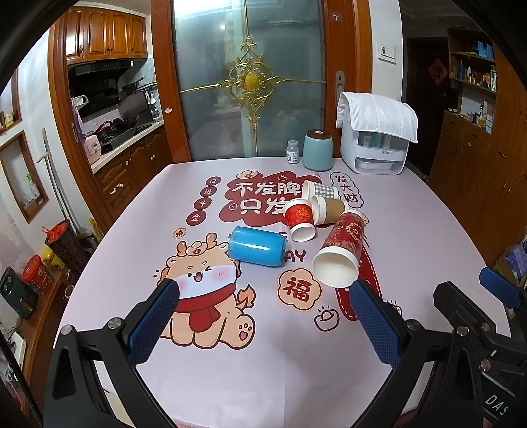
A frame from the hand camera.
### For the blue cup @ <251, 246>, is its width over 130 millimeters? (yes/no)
no

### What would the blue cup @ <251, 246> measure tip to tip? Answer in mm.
Maybe 107 millimeters.

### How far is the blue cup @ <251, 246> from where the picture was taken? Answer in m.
It's roughly 0.38 meters from the lens.

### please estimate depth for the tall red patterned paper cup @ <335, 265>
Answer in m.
0.35 meters.

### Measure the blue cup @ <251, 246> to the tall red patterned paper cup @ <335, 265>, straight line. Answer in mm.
I'd say 163 millimeters.

